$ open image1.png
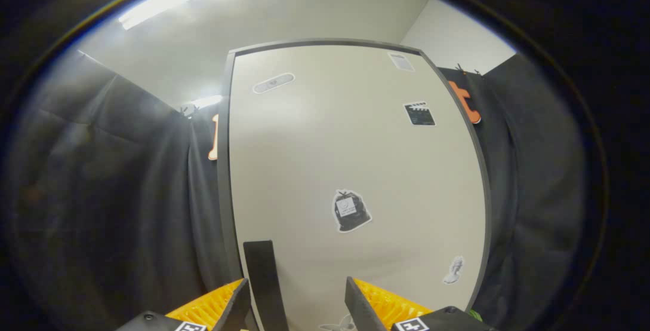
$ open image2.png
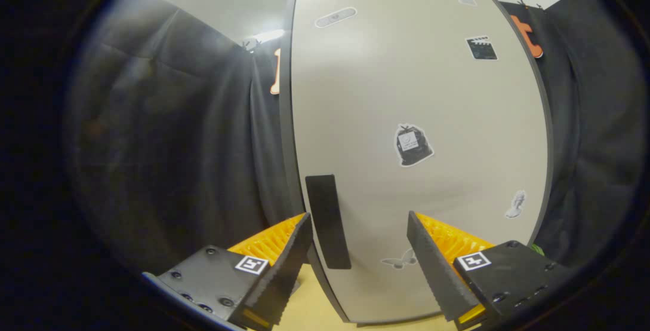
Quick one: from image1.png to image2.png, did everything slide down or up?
up

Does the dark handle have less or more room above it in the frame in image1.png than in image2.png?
more

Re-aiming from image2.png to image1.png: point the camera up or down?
up

